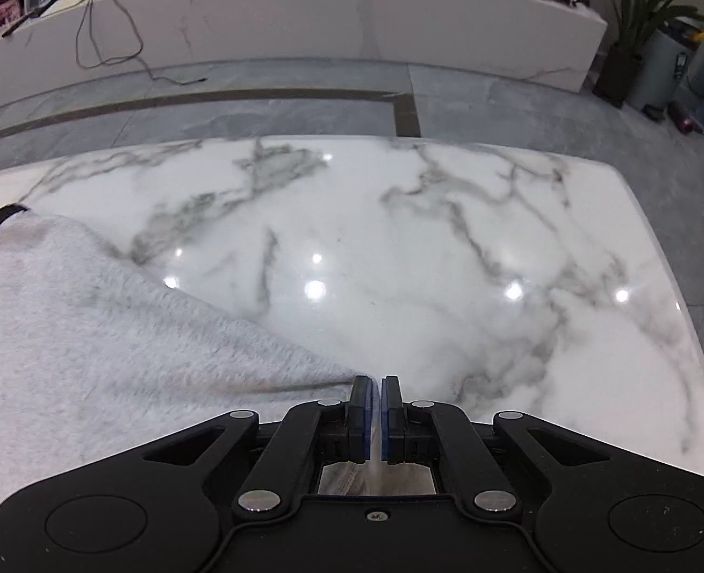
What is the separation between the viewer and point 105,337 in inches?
6.85

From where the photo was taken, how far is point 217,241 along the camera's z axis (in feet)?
0.691

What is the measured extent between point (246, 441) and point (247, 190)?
7.07 inches

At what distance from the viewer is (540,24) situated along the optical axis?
3.031ft

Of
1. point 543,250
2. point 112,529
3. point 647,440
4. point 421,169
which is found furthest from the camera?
point 421,169

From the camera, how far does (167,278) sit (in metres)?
0.197

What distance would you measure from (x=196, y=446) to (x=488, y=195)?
0.722ft

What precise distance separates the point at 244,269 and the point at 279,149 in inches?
3.78

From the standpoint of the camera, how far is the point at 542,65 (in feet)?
3.434

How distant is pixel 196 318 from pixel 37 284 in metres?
0.120

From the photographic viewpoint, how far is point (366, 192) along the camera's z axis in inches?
9.21

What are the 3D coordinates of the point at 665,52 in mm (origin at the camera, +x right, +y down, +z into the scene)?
(1071, -825, 897)

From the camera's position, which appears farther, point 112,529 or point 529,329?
point 529,329

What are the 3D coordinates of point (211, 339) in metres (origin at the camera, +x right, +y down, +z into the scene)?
(-0.063, 0.023, 0.171)

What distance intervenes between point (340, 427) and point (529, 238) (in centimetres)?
17.7

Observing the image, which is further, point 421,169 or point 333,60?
point 333,60

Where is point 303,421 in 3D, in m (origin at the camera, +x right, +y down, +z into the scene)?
(-0.011, 0.031, 0.090)

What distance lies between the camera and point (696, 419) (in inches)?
6.30

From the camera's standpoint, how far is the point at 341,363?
0.582 feet

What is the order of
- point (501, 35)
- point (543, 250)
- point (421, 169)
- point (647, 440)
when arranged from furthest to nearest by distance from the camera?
point (501, 35), point (421, 169), point (543, 250), point (647, 440)

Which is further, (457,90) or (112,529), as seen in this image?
(457,90)

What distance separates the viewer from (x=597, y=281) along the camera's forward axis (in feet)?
0.683

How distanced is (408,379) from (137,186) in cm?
20.6
